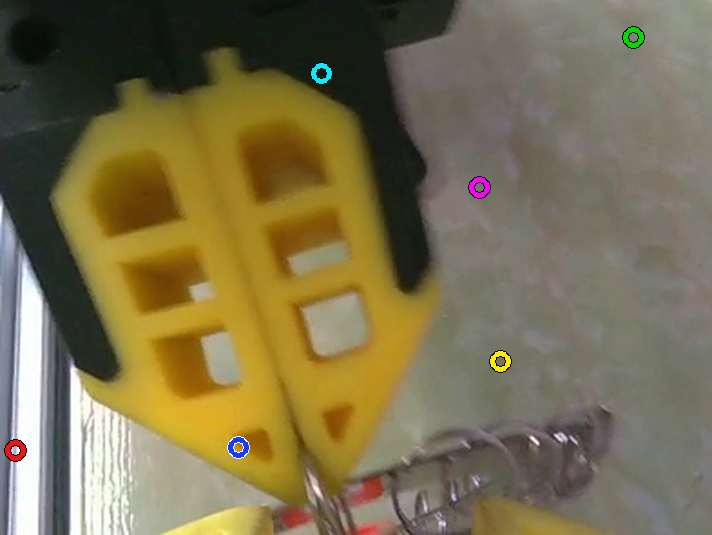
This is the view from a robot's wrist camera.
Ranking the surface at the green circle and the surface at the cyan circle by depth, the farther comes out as the surface at the green circle.
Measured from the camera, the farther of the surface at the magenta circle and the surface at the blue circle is the surface at the magenta circle.
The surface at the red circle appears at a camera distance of 0.26m.
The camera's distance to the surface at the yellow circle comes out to 0.28m.
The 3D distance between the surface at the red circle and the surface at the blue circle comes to 0.20m.
